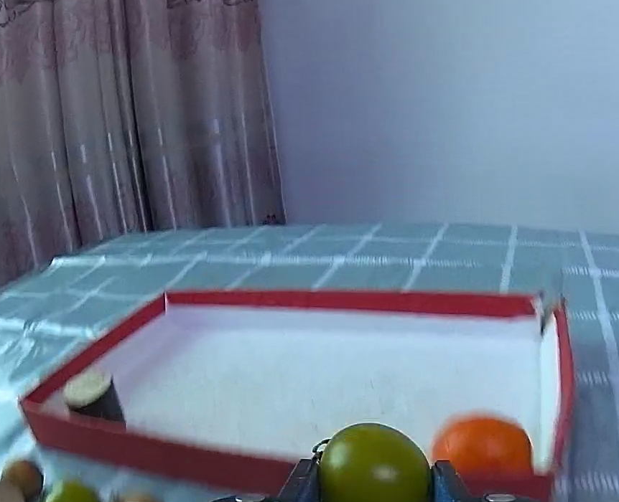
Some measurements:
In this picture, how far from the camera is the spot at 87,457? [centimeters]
28.5cm
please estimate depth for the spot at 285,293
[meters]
0.427m
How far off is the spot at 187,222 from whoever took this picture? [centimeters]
128.4cm
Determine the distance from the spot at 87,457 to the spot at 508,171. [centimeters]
106.8cm
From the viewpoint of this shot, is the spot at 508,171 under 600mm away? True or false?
false
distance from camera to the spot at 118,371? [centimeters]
39.1cm
